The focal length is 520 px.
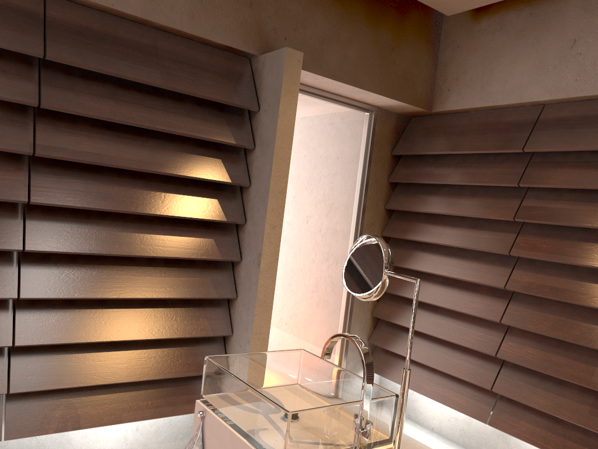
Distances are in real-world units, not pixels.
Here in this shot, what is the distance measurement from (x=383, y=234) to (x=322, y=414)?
8.30 feet

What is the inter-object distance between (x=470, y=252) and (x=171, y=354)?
1.83 meters

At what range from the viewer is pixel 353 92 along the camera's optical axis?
3.16 m

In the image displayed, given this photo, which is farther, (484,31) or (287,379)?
(484,31)

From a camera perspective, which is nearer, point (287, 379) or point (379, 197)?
point (287, 379)

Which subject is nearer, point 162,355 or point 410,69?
point 162,355

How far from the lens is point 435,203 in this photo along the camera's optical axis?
10.8 feet

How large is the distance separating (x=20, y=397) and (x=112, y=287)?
565 mm

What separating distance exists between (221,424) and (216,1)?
1.97m

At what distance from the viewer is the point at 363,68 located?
121 inches

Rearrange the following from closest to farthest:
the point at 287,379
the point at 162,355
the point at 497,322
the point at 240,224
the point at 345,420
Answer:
the point at 345,420
the point at 287,379
the point at 162,355
the point at 240,224
the point at 497,322

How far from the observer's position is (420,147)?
3.43 meters

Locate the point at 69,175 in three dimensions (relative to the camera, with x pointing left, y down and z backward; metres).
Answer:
(0.96, -0.21, -2.16)

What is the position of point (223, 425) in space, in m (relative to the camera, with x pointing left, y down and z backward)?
(0.19, 0.50, -1.29)

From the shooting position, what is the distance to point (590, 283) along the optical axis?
254 centimetres

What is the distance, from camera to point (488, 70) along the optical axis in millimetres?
3123

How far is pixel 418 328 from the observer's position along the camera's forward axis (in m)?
3.30

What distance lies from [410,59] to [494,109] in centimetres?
61

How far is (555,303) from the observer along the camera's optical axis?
2695mm

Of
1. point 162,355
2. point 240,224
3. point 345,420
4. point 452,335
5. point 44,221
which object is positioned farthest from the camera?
point 452,335

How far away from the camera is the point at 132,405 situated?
2.37m

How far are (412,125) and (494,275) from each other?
125 centimetres

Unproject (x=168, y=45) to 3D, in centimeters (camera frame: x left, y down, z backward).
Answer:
(61, -83, -241)
